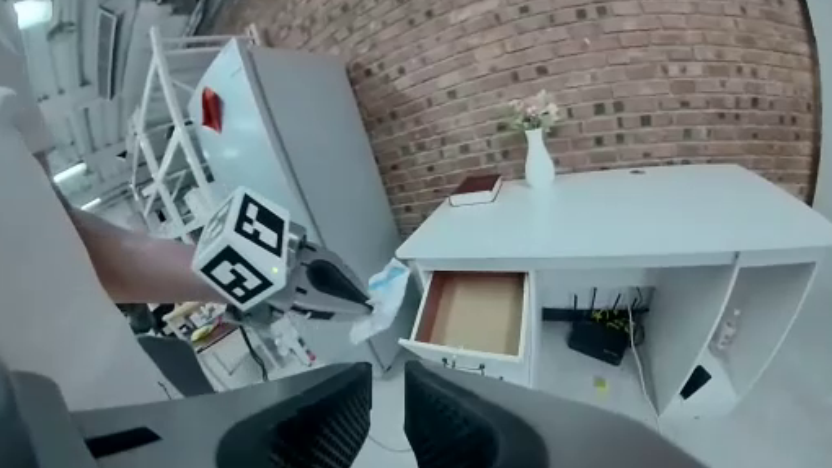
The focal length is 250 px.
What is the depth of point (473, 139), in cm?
103.6
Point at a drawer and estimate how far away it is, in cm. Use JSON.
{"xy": [477, 309], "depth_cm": 75.6}
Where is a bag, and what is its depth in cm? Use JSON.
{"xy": [387, 295], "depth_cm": 30.3}
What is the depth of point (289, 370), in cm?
146.6
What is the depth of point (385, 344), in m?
1.26
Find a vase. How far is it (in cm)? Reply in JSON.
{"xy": [535, 155], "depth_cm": 79.9}
